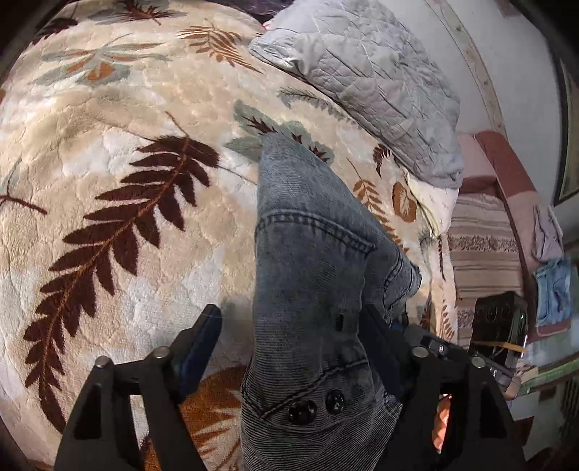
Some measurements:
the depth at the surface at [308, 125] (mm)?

roughly 272 millimetres

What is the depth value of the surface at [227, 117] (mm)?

roughly 178 millimetres

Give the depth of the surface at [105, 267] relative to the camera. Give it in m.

roughly 0.087 metres

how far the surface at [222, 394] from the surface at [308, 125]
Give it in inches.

roughly 12.3 inches

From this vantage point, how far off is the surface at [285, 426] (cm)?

roughly 7.8 centimetres

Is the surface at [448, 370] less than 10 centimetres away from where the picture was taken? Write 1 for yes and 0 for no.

1

